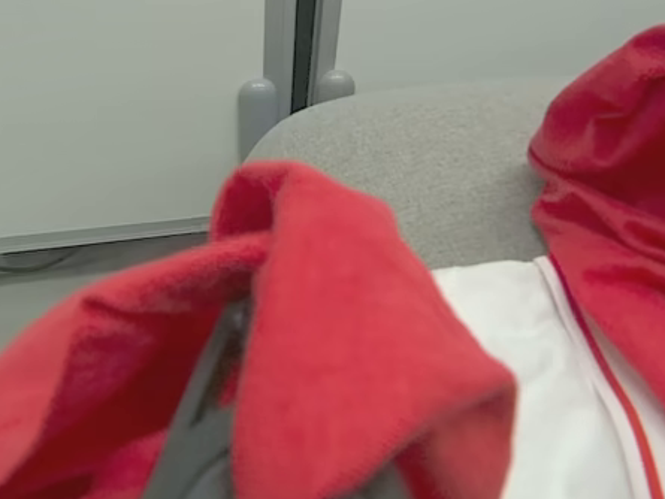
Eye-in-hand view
Is pixel x=198, y=141 nearer than 480 millimetres to the camera or not?
=> No.
i need the depth for pixel x=629, y=434
=> 230 millimetres.
how far is pixel x=198, y=141 from pixel x=480, y=238 in real life
=> 468 millimetres.
depth of pixel x=18, y=154
=> 691 millimetres.
How far does pixel x=446, y=91 lie from the point of view of this shot?
=> 475 millimetres.
What is the range offset of pixel x=82, y=2 behind pixel x=480, y=238?
=> 293 millimetres.
Could you work out the distance between pixel x=629, y=434 and pixel x=82, y=2?
=> 570 millimetres.
